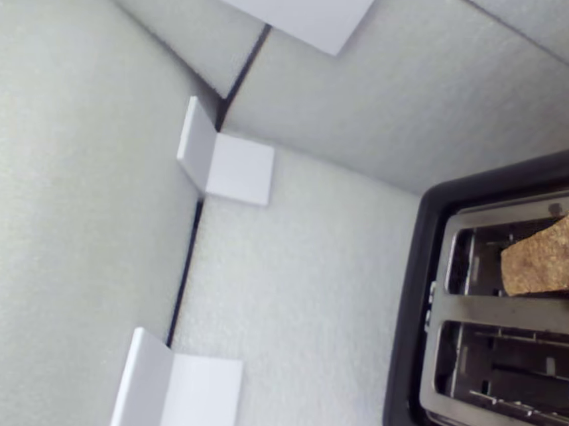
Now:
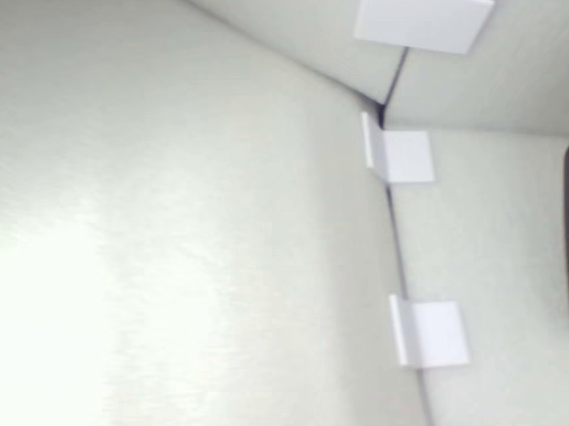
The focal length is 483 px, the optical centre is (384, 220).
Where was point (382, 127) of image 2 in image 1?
[218, 128]
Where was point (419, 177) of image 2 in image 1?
[247, 195]
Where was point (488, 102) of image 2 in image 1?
[350, 130]
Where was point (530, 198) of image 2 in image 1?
[375, 255]
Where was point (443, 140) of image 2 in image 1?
[291, 163]
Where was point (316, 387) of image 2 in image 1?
out of view
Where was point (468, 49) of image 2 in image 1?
[337, 47]
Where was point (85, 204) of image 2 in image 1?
out of view
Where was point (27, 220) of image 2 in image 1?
out of view
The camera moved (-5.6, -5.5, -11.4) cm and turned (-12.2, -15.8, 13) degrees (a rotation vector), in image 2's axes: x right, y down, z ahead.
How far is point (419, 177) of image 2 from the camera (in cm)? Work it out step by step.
In image 1: (247, 195)
Lens distortion: small
Without the rotation = (247, 195) rotated by (12.2, 15.8, -13) degrees = (367, 109)
Disparity in y = 109 − 177 = -68 px
Pixels from centre = 109 − 220 = -111 px
Depth = (focal length × move down − pixels from centre × move ahead) / disparity = (483 × (-5.5) − (-111) × (-11.4)) / (-68) = (-2656.5 − 1265.4) / (-68) = -3921.9 / (-68) = 57.7 cm
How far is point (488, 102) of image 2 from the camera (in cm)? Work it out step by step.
In image 1: (350, 130)
Lens distortion: small
Without the rotation = (350, 130) rotated by (12.2, 15.8, -13) degrees = (453, 11)
Disparity in y = 11 − 102 = -91 px
Pixels from centre = 11 − 220 = -209 px
Depth = (focal length × move down − pixels from centre × move ahead) / disparity = (483 × (-5.5) − (-209) × (-11.4)) / (-91) = (-2656.5 − 2382.6) / (-91) = -5039.1 / (-91) = 55.4 cm
